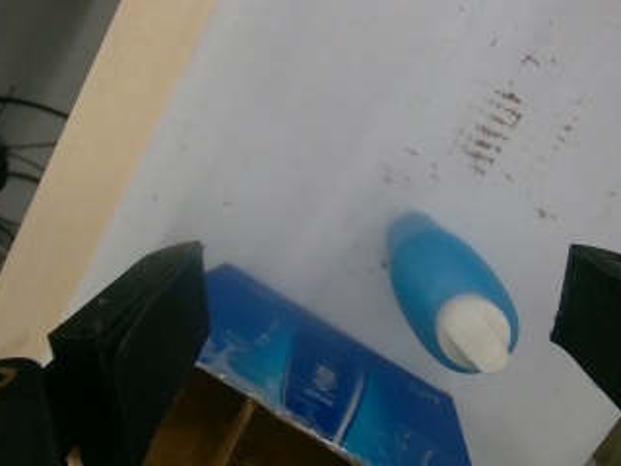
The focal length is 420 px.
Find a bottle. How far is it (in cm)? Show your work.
Location: (449, 290)
Opposite edges: (407, 322), (488, 268)
Size in the image = √((488 - 407)² + (322 - 268)²) = 97 px
True size ≈ 5.3 cm
Distance = focal length × true size / size in the image = 420 × 5.3 / 97 = 22.9 cm
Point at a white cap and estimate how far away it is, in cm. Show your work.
Location: (472, 323)
Opposite edges: (437, 333), (509, 333)
Size in the image = 509 - 437 = 72 px
True size ≈ 3.2 cm
Distance = focal length × true size / size in the image = 420 × 3.2 / 72 = 18.7 cm
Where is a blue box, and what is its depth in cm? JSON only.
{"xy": [274, 352], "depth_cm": 28.6}
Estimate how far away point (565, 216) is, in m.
0.366
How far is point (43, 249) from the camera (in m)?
0.418
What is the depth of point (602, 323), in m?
0.082
